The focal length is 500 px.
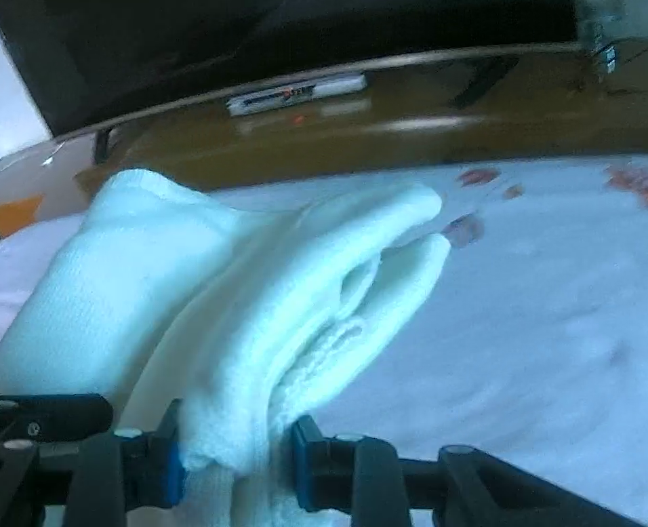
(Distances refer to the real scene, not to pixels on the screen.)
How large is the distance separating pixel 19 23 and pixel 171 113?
42.4cm

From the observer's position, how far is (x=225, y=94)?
0.92 m

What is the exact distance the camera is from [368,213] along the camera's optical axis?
0.15 m

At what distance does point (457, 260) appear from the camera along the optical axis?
1.057 ft

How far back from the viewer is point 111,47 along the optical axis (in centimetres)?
89.7

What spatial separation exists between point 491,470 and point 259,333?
67 millimetres

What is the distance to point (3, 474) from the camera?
6.7 centimetres

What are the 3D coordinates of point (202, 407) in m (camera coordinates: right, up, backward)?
(-0.029, -0.035, -0.116)

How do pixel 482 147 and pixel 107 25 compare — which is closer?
pixel 482 147

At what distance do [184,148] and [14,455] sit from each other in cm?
92.9

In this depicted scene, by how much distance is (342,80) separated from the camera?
2.825ft

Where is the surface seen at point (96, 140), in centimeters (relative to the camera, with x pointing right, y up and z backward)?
(-51.2, 29.3, -105.7)

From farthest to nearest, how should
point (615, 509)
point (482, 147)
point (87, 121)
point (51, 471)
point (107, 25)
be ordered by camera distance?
1. point (87, 121)
2. point (107, 25)
3. point (482, 147)
4. point (615, 509)
5. point (51, 471)

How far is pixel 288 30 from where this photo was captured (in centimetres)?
81.0

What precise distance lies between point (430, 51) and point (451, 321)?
630mm

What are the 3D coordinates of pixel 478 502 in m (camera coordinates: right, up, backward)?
(0.025, -0.036, -0.070)

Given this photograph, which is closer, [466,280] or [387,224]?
[387,224]

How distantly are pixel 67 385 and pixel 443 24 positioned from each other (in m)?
0.77

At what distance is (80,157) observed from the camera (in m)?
1.10

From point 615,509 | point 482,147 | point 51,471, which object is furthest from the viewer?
point 482,147

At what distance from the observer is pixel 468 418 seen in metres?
0.23

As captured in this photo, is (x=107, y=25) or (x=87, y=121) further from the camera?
(x=87, y=121)

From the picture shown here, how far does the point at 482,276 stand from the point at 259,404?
21.9 centimetres
